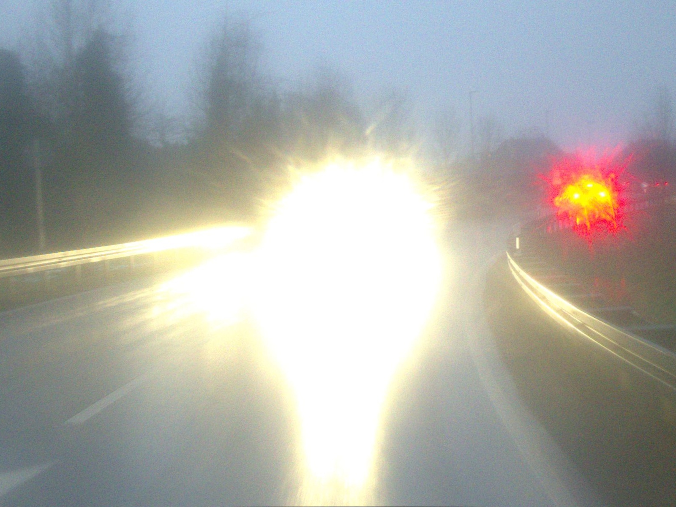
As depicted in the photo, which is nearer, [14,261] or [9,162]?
[14,261]

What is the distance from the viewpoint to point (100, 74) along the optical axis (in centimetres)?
3798

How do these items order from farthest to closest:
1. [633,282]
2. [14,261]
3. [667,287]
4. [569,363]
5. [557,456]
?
[633,282] → [667,287] → [14,261] → [569,363] → [557,456]

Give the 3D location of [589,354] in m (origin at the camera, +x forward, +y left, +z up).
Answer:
(16.39, -2.85, -1.14)

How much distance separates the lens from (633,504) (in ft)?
26.9

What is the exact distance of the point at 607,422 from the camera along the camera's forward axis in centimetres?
1145

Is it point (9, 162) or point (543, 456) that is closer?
point (543, 456)

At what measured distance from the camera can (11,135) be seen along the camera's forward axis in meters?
71.6

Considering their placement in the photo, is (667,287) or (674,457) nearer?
(674,457)

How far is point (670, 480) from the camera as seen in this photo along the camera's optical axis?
9.00 m

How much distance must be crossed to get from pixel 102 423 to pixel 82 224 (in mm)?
56534

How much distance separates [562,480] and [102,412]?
387cm

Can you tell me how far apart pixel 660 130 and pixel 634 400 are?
51.9m

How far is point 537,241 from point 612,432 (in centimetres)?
1341

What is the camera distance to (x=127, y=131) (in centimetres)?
3848

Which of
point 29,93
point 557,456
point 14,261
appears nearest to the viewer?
point 557,456

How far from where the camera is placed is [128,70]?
37.8 m

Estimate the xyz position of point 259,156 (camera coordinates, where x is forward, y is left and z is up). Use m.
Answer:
(53.81, 2.94, 3.58)

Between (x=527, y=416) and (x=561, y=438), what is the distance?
72cm

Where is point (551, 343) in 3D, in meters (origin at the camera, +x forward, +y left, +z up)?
(17.92, -2.65, -1.11)

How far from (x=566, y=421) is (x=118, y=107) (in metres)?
28.5

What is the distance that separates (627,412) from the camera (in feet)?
39.0

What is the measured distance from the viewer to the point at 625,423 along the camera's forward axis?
11.5 metres
